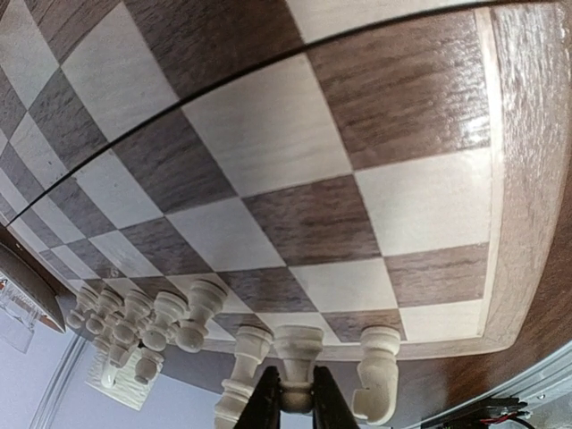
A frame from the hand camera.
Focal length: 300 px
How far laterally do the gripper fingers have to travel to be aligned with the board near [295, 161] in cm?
0.1 cm left
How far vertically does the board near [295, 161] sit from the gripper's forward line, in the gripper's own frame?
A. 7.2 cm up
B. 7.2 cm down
A.
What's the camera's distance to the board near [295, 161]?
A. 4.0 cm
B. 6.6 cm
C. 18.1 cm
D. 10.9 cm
B.
